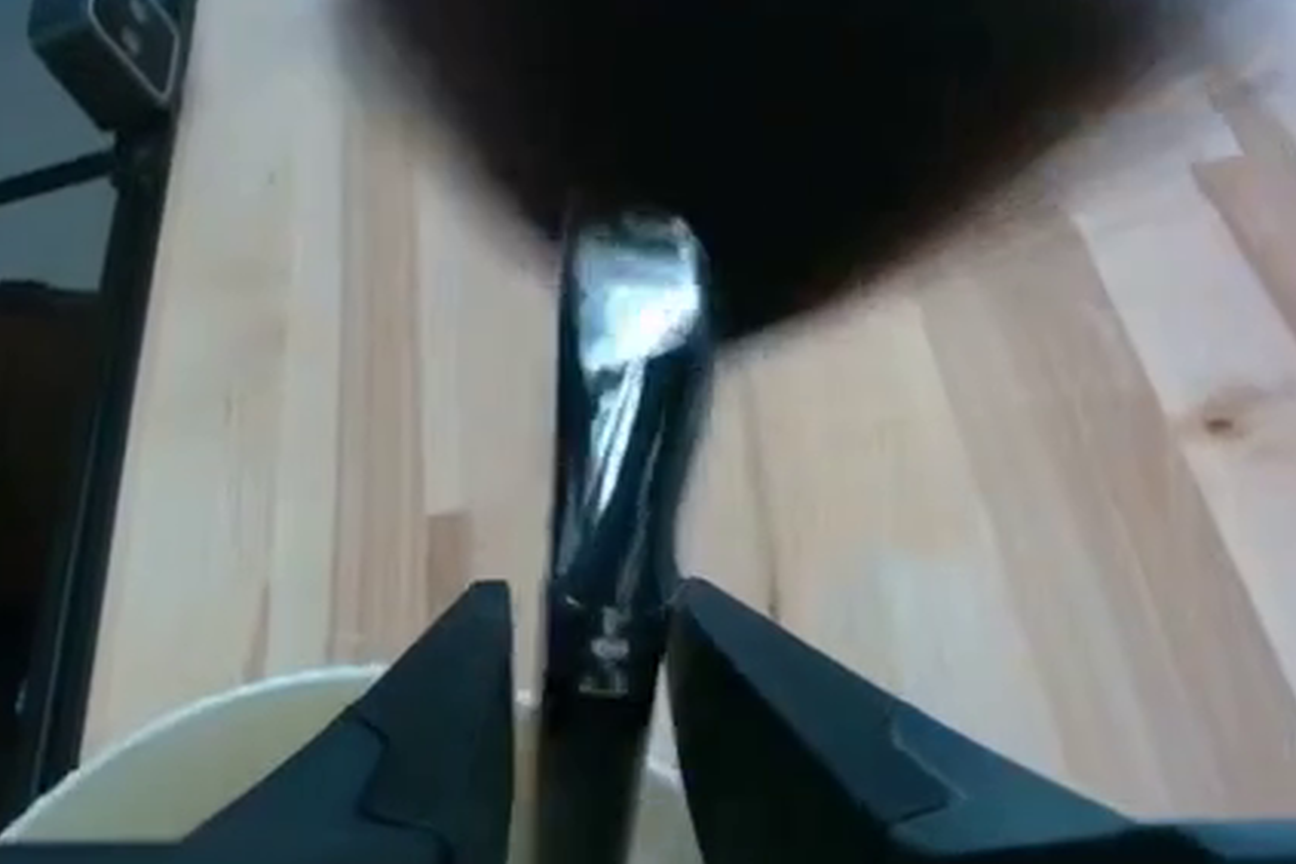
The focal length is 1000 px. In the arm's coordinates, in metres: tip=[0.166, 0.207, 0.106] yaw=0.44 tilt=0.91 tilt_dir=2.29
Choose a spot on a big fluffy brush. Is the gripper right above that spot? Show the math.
Big fluffy brush: pixel (617, 500)
Going straight down, the gripper lands at: (607, 630)
Error right in the picture ≈ 0.005 m
Error up in the picture ≈ 0.006 m
Picture right, in the arm's axes = (cos(yaw), sin(yaw)) = (cos(0.44), sin(0.44)) = (0.905, 0.426)
Picture up, in the arm's axes = (-sin(yaw), cos(yaw)) = (-0.426, 0.905)
Move = error right × picture right + error up × picture up = 0.005 × (0.905, 0.426) + 0.006 × (-0.426, 0.905) = (0.002, 0.008) m
Target = tip + move = (0.166, 0.207) + (0.002, 0.008) = (0.168, 0.215) m
Distance to move = √(0.002² + 0.008²) = 0.008 m
Lined up (within 0.02 m)? 0.008 < 0.02, so yes
